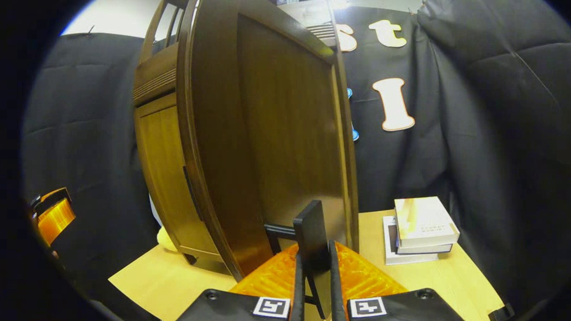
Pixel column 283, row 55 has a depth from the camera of 17.4 cm.
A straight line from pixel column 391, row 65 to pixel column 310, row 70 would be 104.3 cm long.
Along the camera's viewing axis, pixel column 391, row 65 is 93.1 cm out.
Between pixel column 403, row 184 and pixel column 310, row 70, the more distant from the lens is pixel column 403, row 184.
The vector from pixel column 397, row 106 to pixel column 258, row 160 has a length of 105.9 cm.
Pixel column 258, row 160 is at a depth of 15.1 cm.
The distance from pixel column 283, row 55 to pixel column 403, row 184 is 108.1 cm.
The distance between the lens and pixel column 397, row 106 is 93.7 cm.
